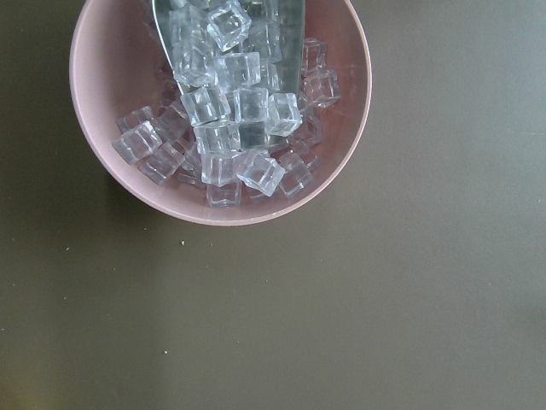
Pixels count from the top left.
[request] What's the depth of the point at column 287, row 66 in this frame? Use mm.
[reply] 280
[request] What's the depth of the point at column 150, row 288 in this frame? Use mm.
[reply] 353
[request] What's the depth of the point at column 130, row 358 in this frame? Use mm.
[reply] 352
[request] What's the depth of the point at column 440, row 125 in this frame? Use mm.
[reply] 383
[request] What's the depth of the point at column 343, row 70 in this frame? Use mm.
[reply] 306
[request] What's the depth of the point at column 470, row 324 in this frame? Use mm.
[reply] 391
